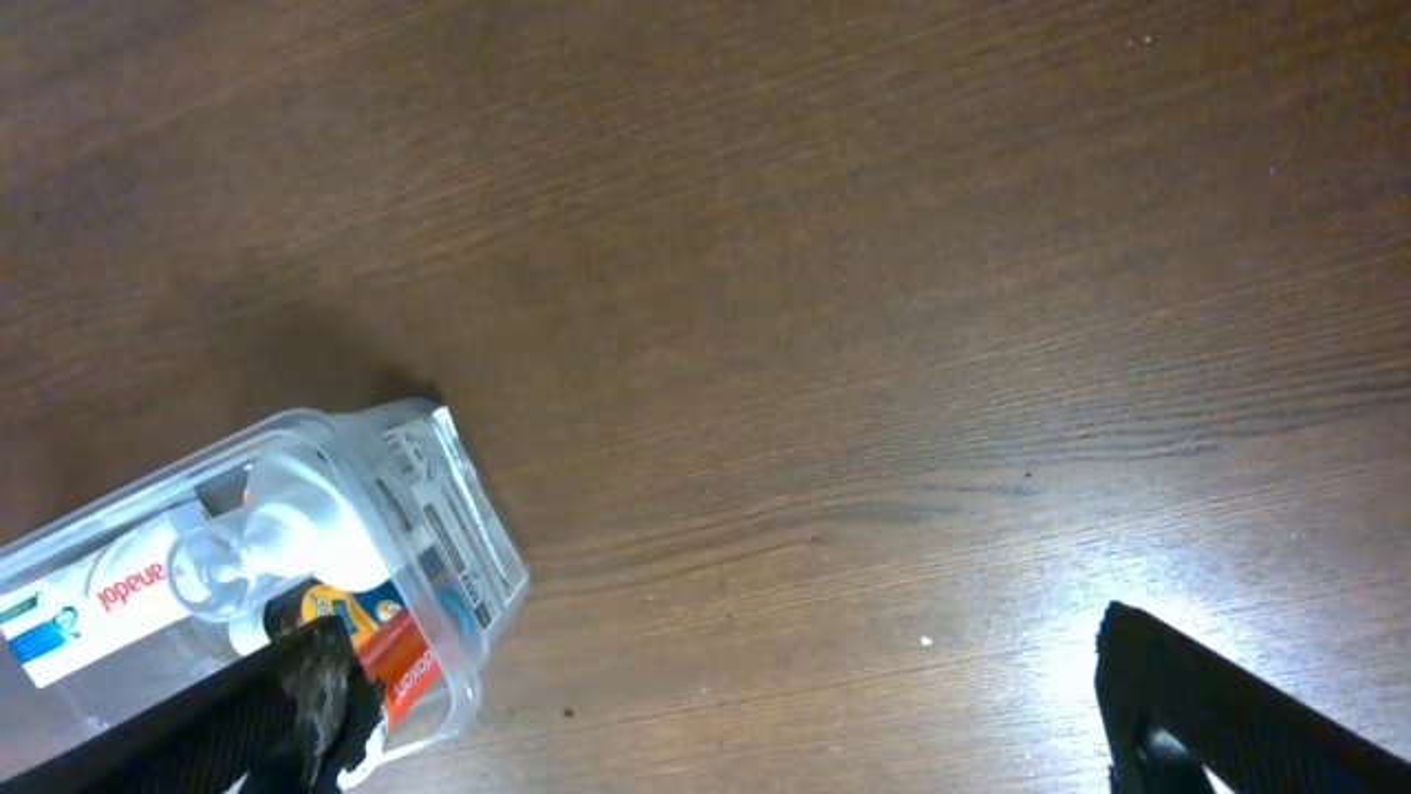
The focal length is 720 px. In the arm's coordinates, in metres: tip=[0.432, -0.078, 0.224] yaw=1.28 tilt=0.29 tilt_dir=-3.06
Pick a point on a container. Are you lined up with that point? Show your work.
Container: pixel (384, 453)
Where the gripper would land: (757, 389)
Error right in the picture ≈ -0.138 m
Error up in the picture ≈ -0.016 m
Picture right, in the arm's axes = (cos(yaw), sin(yaw)) = (cos(1.28), sin(1.28)) = (0.287, 0.958)
Picture up, in the arm's axes = (-sin(yaw), cos(yaw)) = (-0.958, 0.287)
Move = error right · picture right + error up · picture up = -0.138 · (0.287, 0.958) + (-0.016) · (-0.958, 0.287) = (-0.024, -0.137) m
Target = tip + move = (0.432, -0.078) + (-0.024, -0.137) = (0.408, -0.215) m
Length of the move = √((-0.024)² + (-0.137)²) = 0.139 m
Lined up (within 0.02 m)? 0.139 ≥ 0.02, so no
